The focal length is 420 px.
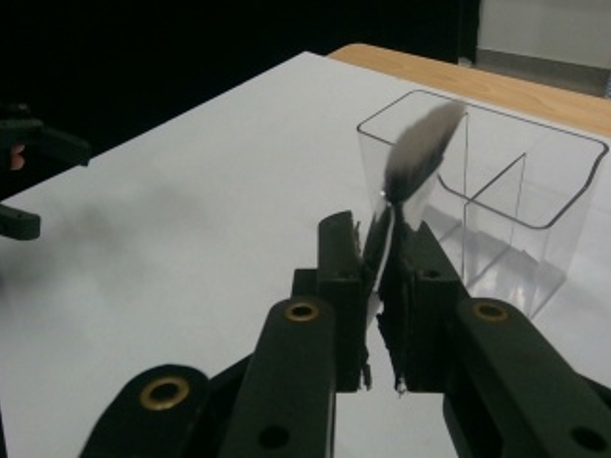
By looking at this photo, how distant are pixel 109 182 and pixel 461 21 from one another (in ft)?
5.527

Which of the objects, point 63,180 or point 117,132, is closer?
point 63,180

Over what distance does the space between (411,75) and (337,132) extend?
18.4cm

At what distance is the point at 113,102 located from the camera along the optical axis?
3.140 ft

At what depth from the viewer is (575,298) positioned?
9.91 inches

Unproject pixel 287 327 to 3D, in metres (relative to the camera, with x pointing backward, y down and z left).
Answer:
(-0.069, 0.016, 0.003)

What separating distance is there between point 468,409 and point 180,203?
394 millimetres

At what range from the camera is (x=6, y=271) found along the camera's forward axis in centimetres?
40.3

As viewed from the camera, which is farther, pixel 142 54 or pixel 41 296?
pixel 142 54

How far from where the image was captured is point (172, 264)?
0.362 m

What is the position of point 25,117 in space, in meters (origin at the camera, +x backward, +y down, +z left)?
(-0.364, -0.095, 0.236)

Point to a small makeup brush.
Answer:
[417,159]

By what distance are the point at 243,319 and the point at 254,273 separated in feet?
0.139

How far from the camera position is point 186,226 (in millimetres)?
396

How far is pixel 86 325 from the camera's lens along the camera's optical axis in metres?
0.333

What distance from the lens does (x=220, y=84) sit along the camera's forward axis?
1.090 m

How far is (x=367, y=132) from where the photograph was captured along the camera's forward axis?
0.874 feet
